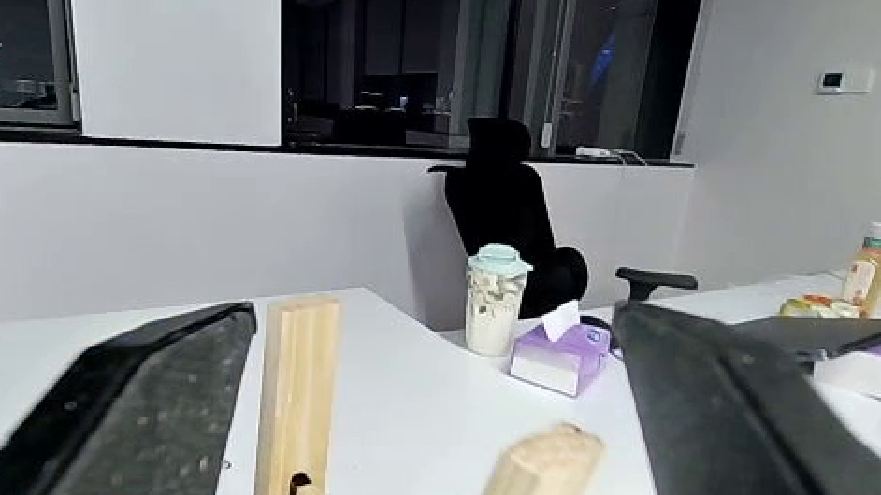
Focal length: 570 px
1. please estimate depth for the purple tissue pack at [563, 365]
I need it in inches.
28.5 inches
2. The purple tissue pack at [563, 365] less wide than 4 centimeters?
no
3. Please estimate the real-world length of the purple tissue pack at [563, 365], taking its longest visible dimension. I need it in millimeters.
112 millimeters
